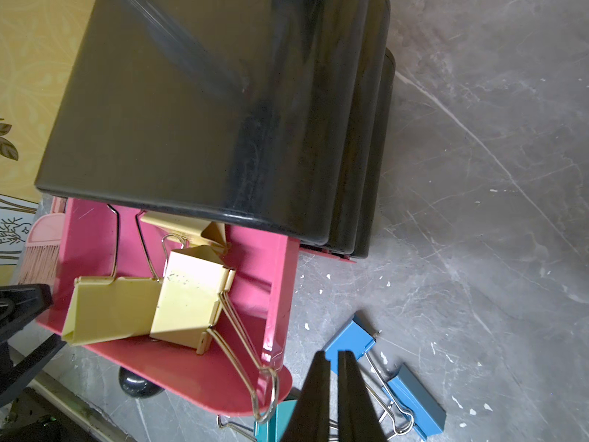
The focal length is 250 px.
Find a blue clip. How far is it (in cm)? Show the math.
Location: (351, 338)
Edge pixels: (335, 334), (359, 358)
Span in the image = √((359 − 335)² + (358 − 334)²) = 34 px
Actual span ≈ 3.3 cm
Depth = focal length × actual span ÷ span in the image = 250 × 3.3 ÷ 34 = 24.3 cm
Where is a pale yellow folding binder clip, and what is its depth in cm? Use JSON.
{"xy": [204, 232], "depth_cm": 15.1}
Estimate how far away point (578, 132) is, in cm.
22.9
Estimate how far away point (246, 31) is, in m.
0.118
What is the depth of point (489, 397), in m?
0.214
